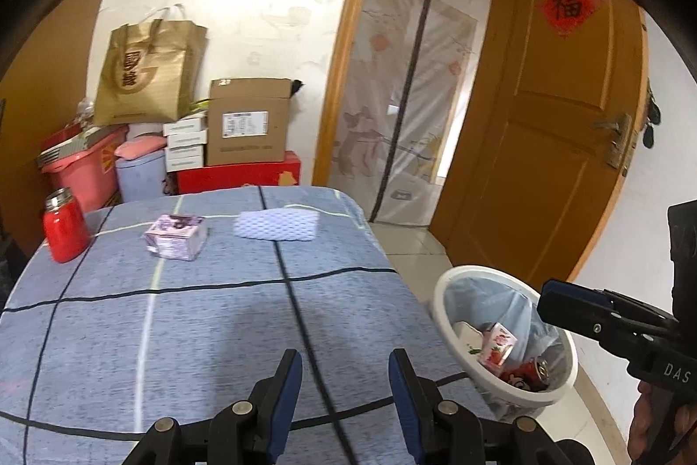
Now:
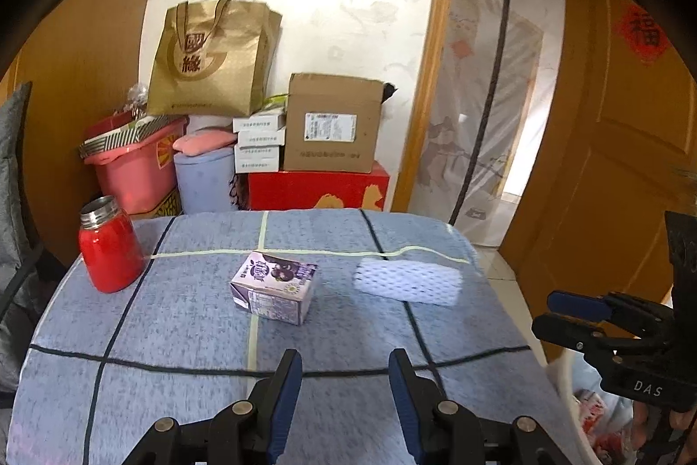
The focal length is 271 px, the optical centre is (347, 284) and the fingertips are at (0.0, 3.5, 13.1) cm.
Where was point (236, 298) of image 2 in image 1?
[149, 246]
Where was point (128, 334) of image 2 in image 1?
[76, 282]
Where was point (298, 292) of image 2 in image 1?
[187, 233]
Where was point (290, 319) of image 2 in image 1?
[184, 256]
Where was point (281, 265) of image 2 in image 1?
[180, 220]
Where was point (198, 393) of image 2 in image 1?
[118, 307]
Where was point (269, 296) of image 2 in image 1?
[168, 238]
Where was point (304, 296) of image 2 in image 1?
[191, 235]
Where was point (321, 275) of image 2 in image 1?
[213, 229]
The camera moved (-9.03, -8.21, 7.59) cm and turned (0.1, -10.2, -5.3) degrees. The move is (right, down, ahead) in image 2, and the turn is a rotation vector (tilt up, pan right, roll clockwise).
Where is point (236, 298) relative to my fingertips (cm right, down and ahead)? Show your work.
Same point in image 1: (149, 246)
Lens distortion: too large to triangulate
Depth by eye ≈ 24.1 cm
Right of the camera ≈ -10.5 cm
Down from the camera ≈ 1.3 cm
Offset = (right, down, depth) - fingertips = (-10.5, 1.3, 24.1) - (0.0, 3.5, 13.1) = (-10.5, -2.2, 11.0) cm
Is that point where the fingertips would close? no
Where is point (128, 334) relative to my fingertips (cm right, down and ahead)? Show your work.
Same point in image 1: (76, 282)
Lens distortion: too large to triangulate
Depth by eye ≈ 20.2 cm
Right of the camera ≈ -21.9 cm
Down from the camera ≈ 4.9 cm
Offset = (right, down, depth) - fingertips = (-21.9, 4.9, 20.2) - (0.0, 3.5, 13.1) = (-21.9, 1.4, 7.1) cm
Is that point where the fingertips would close? no
